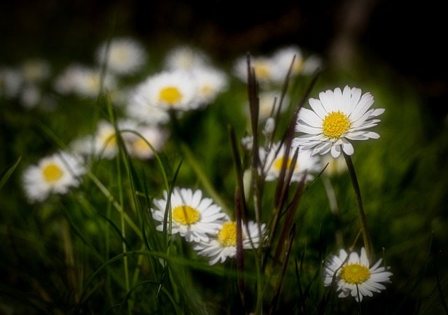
Of the green stem @ x=359, y=204 and the blurred white flower @ x=52, y=176, the one nearer the lens is the green stem.
Measured from the camera, the yellow pollen disc @ x=355, y=274 is 16.9 centimeters away.
The segment joining the daisy flower @ x=337, y=122 and the blurred white flower @ x=52, y=176 has a length of 11.3 centimeters.
